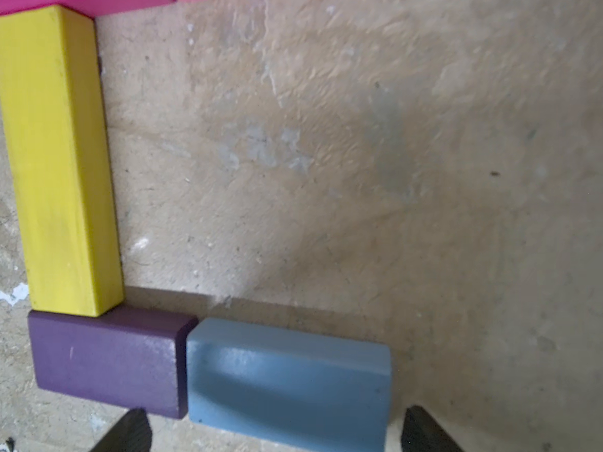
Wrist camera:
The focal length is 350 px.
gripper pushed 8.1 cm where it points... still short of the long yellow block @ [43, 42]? No
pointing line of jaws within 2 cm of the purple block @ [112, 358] No
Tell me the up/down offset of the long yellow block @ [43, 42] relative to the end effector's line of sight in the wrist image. 8.8 cm up
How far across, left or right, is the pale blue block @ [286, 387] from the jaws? 0.4 cm right
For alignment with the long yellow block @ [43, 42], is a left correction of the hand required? Yes
